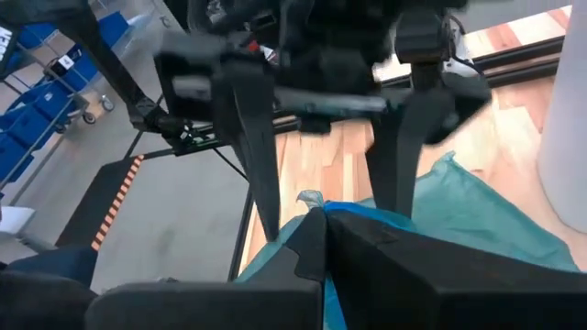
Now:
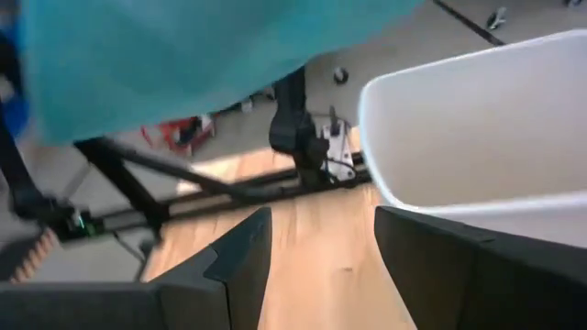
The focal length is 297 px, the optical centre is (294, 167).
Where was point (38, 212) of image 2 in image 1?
[159, 125]
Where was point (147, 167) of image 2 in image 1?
hidden
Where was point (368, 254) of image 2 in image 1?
[500, 157]
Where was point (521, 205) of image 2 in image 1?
out of view
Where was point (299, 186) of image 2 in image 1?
[412, 95]
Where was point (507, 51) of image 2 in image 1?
out of view
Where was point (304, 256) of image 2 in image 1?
[425, 160]
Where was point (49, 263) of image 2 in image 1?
[138, 187]
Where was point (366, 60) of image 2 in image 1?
out of view
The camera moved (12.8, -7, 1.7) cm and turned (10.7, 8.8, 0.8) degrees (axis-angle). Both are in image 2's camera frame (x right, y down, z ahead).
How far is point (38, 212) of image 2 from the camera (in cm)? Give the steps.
Match in image 1: (159, 125)
Lens distortion: small
Corrected for the turn = (159, 125) rotated by (-10.7, -8.8, -0.8) degrees = (101, 182)
Parallax in x = 101 - 38 = 63 px
Pixels from centre = 101 - 294 = -193 px
Depth = (focal length · move right - pixels from centre · move ahead) / parallax = (297 · 12.8 - (-193) · 1.7) / 63 = (3801.6 - (-328.1)) / 63 = 4129.7 / 63 = 65.6 cm
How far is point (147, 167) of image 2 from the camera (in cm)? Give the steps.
Match in image 1: hidden, so can't triangulate
Depth by eye ≈ 55.7 cm
